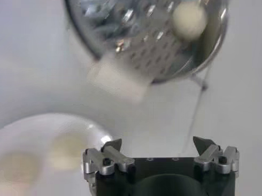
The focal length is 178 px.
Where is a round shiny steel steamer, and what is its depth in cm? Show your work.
Pixel: (149, 37)
Endpoints: (81, 41), (222, 41)
Span in pixels = 222 - 81 = 141 px
Real span: about 25.7 cm
Depth = focal length * real span / span in pixels = 178 * 25.7 / 141 = 32.4 cm
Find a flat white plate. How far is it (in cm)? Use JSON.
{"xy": [37, 144], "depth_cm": 36.8}
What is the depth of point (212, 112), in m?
0.589
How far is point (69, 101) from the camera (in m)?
0.401
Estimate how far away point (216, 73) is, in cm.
60.3
